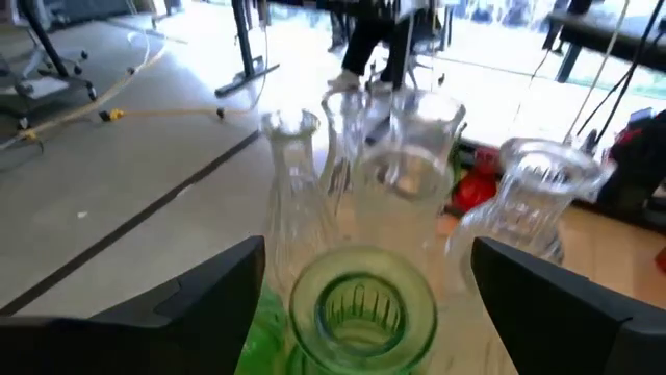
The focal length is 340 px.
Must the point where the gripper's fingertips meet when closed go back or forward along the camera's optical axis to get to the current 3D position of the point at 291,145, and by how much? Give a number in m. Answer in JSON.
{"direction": "forward", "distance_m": 0.079}

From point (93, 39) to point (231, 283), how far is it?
462.1cm

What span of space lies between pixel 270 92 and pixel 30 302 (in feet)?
6.482

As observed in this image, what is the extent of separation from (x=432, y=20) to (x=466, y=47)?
3.736 ft

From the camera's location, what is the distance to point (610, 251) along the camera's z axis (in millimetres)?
477

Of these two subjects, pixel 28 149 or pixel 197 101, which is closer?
pixel 28 149

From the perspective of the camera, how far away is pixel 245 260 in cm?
8.8

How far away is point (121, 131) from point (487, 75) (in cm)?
283.8

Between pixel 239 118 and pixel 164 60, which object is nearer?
pixel 239 118

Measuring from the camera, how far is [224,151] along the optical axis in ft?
6.900

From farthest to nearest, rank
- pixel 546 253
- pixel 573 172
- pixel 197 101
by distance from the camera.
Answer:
pixel 197 101, pixel 546 253, pixel 573 172

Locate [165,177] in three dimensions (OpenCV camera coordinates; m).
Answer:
(-0.968, -0.075, 1.907)

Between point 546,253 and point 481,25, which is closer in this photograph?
point 546,253

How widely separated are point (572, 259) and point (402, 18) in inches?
65.14

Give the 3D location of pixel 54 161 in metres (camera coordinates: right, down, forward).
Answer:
(-1.701, -0.174, 2.013)

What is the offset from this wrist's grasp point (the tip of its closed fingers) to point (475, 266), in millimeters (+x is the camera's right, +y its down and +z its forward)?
(34, 5, -4)

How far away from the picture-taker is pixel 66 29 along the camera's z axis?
3771 mm

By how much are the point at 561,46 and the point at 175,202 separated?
1.755 m

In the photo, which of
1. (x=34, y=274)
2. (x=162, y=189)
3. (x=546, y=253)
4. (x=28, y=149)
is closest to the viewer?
(x=546, y=253)

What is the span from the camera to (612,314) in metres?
0.060

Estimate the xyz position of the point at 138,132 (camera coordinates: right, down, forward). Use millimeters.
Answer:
(-1333, -391, 2260)

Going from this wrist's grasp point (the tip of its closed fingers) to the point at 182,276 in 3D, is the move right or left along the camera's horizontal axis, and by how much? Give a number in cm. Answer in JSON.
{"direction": "left", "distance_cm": 4.4}

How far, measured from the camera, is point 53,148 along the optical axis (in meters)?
2.114

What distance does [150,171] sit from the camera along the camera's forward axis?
1954mm

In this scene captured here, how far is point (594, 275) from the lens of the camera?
1.470 feet

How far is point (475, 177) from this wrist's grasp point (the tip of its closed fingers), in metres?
0.440

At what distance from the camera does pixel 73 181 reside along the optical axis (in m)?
1.875
